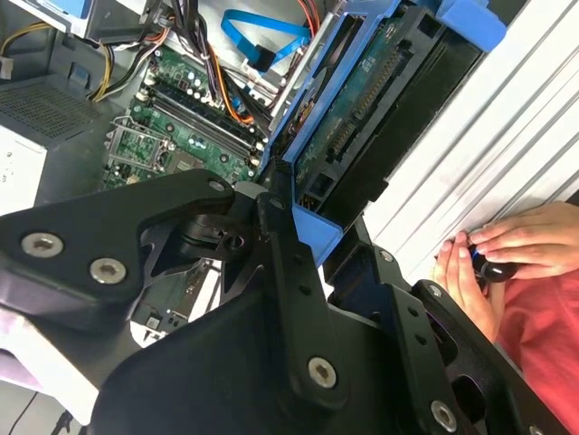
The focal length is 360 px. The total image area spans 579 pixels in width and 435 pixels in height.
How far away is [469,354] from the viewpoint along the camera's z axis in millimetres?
101

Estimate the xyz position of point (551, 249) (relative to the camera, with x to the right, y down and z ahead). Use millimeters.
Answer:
(316, 42, 425)

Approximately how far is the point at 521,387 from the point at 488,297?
1.568 ft

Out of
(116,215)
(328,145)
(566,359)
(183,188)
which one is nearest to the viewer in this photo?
(116,215)

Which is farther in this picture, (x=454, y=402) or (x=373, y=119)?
(x=373, y=119)

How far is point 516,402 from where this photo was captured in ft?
0.28

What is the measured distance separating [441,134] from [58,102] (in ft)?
1.45

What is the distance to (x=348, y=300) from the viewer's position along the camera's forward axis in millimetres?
126

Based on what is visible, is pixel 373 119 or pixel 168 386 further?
pixel 373 119

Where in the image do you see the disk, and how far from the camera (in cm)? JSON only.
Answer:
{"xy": [362, 119], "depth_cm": 12.0}

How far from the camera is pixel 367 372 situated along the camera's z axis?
0.08m

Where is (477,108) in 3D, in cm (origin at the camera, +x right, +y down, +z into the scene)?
(22.6, -12.7, 42.5)

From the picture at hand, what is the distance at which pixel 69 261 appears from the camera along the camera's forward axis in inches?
2.59

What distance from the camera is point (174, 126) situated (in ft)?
1.45

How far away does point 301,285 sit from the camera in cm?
8.5

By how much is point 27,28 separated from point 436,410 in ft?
1.46

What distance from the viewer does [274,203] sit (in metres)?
0.12

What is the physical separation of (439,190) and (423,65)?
0.41 m
